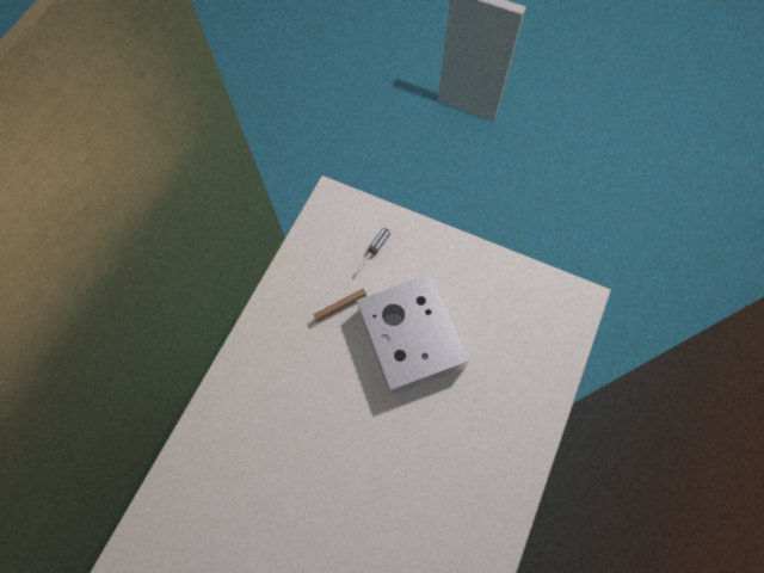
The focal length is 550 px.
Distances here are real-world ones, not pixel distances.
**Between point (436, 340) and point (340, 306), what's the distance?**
7.7 in

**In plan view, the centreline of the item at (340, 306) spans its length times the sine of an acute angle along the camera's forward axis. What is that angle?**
29 degrees

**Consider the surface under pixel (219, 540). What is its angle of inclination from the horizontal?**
0 degrees

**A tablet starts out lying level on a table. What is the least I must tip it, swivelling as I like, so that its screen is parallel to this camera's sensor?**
22 degrees

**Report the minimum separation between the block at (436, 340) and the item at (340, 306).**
0.6 in

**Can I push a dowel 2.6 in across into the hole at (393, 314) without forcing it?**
No

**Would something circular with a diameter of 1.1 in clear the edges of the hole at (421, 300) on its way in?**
No

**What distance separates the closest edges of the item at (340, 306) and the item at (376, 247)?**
1.4 in

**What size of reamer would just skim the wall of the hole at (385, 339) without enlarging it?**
0.7 in

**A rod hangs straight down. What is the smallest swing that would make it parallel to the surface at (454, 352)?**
90 degrees

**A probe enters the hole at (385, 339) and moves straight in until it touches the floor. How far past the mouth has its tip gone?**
0.2 in

